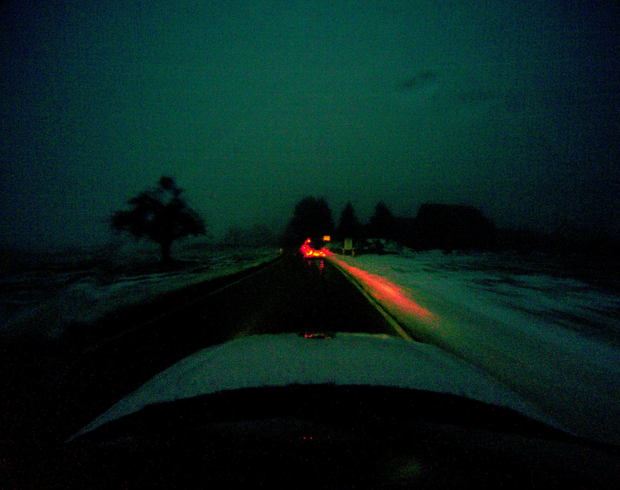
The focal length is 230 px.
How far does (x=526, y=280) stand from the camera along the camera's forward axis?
8.96 meters

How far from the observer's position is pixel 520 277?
32.9ft

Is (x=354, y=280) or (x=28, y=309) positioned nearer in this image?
(x=28, y=309)

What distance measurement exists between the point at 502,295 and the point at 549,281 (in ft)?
12.4

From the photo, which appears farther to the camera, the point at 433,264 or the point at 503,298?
the point at 433,264

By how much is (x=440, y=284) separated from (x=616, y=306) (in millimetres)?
3939

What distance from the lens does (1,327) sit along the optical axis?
435 cm

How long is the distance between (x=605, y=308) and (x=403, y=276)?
5983 mm

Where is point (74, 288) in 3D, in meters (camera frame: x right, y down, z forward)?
(-9.47, 1.76, 9.17)

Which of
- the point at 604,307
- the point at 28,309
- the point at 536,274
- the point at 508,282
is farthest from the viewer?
the point at 536,274

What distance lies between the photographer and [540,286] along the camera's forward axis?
25.9 feet

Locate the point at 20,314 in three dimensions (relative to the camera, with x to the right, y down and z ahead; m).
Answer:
(-7.32, 1.75, 5.79)

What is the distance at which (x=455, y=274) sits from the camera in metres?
11.5

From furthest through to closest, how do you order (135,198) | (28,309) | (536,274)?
1. (135,198)
2. (536,274)
3. (28,309)

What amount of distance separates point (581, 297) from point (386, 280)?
515 centimetres

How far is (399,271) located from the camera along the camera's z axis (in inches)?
522

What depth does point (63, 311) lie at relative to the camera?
5.37 m

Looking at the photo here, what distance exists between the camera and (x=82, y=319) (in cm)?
485

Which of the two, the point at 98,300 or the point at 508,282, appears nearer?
the point at 98,300

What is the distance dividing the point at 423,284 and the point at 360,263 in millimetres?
9373

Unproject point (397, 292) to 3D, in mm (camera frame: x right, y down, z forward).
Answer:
(2293, 1342, 6415)

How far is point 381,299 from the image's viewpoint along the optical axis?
257 inches

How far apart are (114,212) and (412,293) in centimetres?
2050
